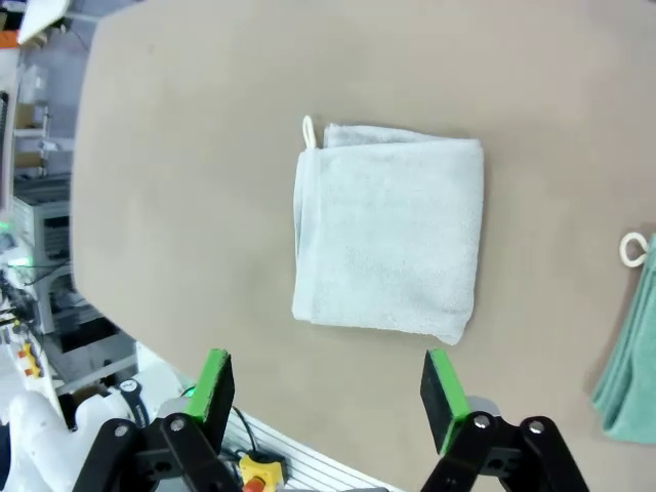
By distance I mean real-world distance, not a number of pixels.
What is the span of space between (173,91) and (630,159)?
54.2 cm

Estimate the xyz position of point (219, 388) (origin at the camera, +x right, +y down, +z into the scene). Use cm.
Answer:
(-3.6, 4.4, 11.4)

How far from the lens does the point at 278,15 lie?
36.0 cm

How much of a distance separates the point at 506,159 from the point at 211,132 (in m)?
0.340

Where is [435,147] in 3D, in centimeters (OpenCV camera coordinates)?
(9.0, -9.2, 30.0)

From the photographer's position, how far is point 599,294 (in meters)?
0.255

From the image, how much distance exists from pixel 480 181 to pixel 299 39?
0.795 ft

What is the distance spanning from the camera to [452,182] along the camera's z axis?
29.9 centimetres

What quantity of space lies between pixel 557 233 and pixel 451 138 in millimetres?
121

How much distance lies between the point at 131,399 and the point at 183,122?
1.879ft

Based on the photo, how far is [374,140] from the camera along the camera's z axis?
1.098ft

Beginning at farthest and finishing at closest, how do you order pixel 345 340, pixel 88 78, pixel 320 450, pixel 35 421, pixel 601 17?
pixel 88 78, pixel 35 421, pixel 320 450, pixel 345 340, pixel 601 17

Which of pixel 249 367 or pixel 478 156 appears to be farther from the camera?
pixel 249 367

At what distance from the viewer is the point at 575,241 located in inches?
10.30

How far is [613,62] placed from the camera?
0.708 ft

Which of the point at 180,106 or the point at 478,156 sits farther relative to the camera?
the point at 180,106

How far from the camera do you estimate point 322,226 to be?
36.2 cm

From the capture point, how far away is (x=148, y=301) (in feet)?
1.834

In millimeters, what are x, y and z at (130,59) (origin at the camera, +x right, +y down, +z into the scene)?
(-335, -329, 502)

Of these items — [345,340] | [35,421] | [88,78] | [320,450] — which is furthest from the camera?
[88,78]

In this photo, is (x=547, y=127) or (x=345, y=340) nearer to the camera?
(x=547, y=127)

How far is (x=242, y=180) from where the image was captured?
418mm

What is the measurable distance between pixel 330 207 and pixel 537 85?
22.4 centimetres
